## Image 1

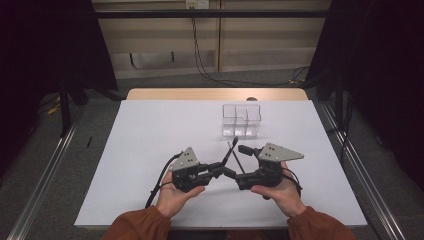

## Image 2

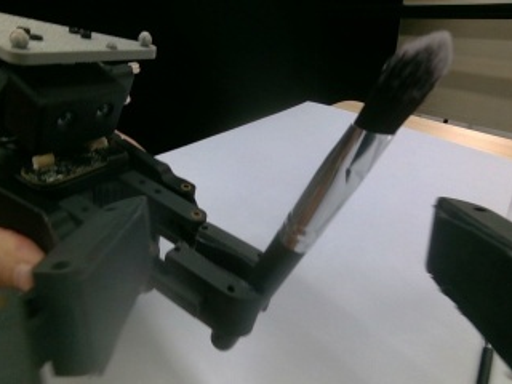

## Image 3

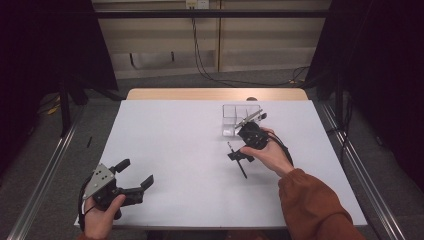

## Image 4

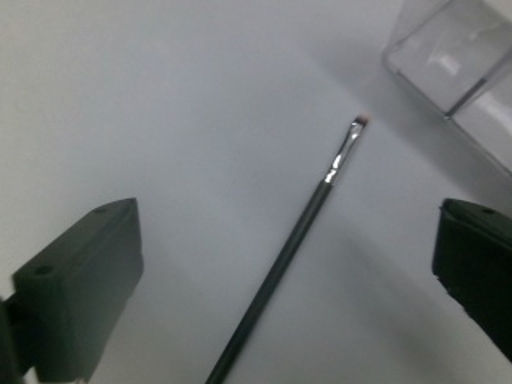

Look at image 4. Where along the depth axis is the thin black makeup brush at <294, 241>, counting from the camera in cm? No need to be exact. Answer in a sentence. It's about 14 centimetres away.
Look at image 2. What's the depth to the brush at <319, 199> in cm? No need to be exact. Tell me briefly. Somewhere near 10 centimetres.
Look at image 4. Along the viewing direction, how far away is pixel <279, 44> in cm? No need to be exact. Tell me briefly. About 17 centimetres from the camera.
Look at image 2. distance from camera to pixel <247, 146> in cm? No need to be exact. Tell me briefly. About 50 centimetres from the camera.
